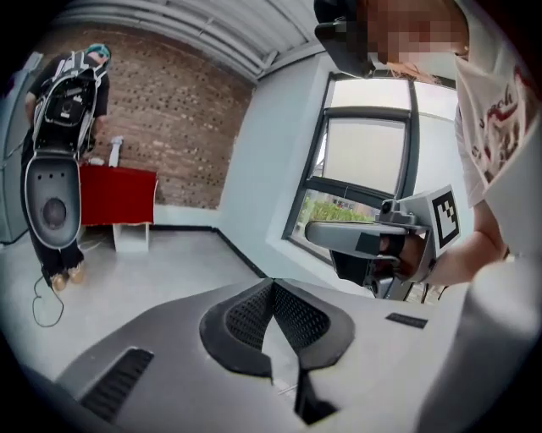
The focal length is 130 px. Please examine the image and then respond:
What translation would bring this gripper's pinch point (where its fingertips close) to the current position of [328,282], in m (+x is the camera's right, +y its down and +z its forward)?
(0.384, 0.416, 0.673)

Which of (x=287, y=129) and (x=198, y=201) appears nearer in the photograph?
(x=287, y=129)

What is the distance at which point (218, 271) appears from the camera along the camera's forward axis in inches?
43.39

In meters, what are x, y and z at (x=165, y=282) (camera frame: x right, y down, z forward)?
(-0.811, 0.512, 0.745)

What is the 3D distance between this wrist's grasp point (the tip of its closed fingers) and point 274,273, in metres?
1.091

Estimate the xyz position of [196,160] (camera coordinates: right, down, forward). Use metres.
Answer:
(-0.985, -0.732, 1.471)

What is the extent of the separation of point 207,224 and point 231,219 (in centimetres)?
52.1

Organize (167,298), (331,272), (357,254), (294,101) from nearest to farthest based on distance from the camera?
(357,254) → (167,298) → (331,272) → (294,101)

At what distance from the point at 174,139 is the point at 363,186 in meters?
2.060

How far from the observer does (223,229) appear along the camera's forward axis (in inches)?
70.27

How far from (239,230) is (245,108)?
1.833 m

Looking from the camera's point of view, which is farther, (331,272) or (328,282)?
(331,272)

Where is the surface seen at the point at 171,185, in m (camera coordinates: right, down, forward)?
(-1.268, -0.380, 1.357)

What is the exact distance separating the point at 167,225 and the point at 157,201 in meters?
0.337

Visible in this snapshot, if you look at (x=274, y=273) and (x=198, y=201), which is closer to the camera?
(x=274, y=273)

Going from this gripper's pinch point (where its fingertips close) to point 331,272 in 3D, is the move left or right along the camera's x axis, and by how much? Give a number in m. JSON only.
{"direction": "right", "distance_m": 0.478}

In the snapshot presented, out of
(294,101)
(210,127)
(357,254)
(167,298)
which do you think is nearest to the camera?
(357,254)

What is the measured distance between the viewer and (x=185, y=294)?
0.731 meters

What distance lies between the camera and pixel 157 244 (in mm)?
1091

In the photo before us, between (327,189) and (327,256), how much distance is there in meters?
0.627

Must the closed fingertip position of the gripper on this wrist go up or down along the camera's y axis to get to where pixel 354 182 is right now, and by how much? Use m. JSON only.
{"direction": "up", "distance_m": 0.355}

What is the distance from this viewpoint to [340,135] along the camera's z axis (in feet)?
3.593

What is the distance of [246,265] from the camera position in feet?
4.455

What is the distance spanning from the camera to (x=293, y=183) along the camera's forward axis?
120.8cm

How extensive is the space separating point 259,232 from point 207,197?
1.052 metres

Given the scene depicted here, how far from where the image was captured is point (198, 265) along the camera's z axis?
107.9 centimetres

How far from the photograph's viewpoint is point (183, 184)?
1.459 m
